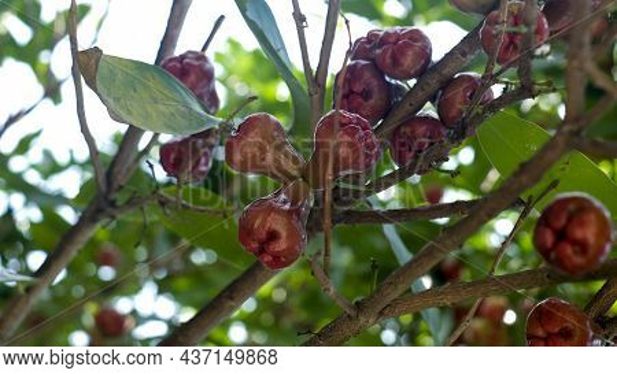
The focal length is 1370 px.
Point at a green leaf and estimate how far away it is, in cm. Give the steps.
Pixel: (417, 285)
Endpoints: (373, 199), (444, 341)
Size in pixels = √((444 − 373)² + (341 − 199)²) = 159 px
Actual size ≈ 12.8 cm
Distance = focal length × actual size ÷ size in pixels = 1370 × 12.8 ÷ 159 = 110.3 cm
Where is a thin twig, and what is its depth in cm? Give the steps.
Pixel: (405, 214)
Endpoints: (335, 221), (481, 200)
Size in pixels = √((481 − 335)² + (221 − 200)²) = 148 px
Actual size ≈ 9.6 cm
Distance = focal length × actual size ÷ size in pixels = 1370 × 9.6 ÷ 148 = 88.9 cm
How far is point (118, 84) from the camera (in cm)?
81.8
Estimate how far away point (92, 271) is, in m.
1.437
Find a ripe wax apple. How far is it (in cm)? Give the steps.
Pixel: (277, 226)
Endpoints: (259, 260), (299, 180)
Size in pixels = √((299 − 259)² + (260 − 180)²) = 89 px
Actual size ≈ 5.5 cm
Distance = focal length × actual size ÷ size in pixels = 1370 × 5.5 ÷ 89 = 84.7 cm
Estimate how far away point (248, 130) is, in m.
0.870
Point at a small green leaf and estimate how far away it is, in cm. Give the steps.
Pixel: (144, 95)
Endpoints: (78, 59), (213, 126)
Size in pixels = √((213 − 78)² + (126 − 59)²) = 151 px
Actual size ≈ 9.1 cm
Distance = focal length × actual size ÷ size in pixels = 1370 × 9.1 ÷ 151 = 82.6 cm
